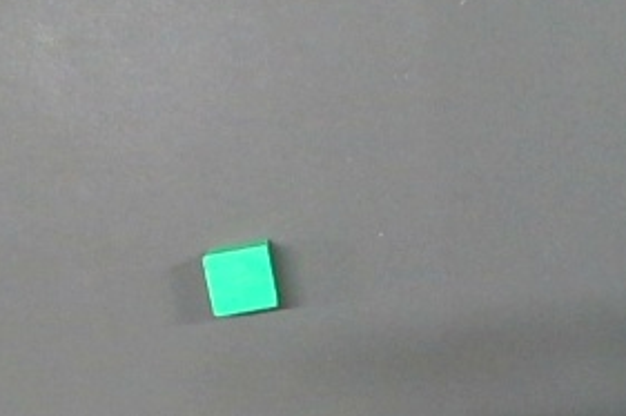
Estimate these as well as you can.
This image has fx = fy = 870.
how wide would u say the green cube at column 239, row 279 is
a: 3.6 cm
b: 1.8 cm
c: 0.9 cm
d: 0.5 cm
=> a
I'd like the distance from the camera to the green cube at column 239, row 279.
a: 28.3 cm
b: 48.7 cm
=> b
